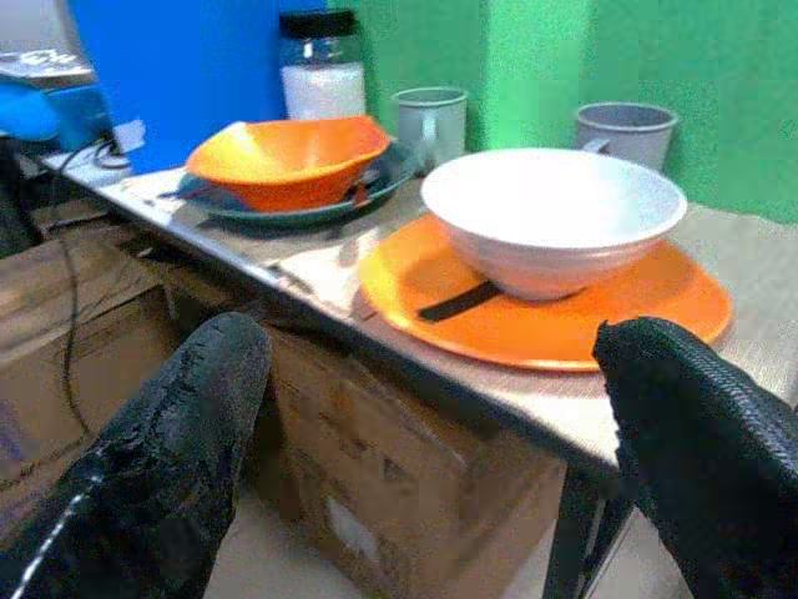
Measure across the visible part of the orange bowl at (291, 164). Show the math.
Actual span ≈ 15.9 cm
Opposite edges: (188, 170), (369, 161)
Span in pixels = √((369 - 188)² + (170 - 161)²) = 181 px
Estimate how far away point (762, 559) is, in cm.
6.0
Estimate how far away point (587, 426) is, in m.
0.252
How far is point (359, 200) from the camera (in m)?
0.433
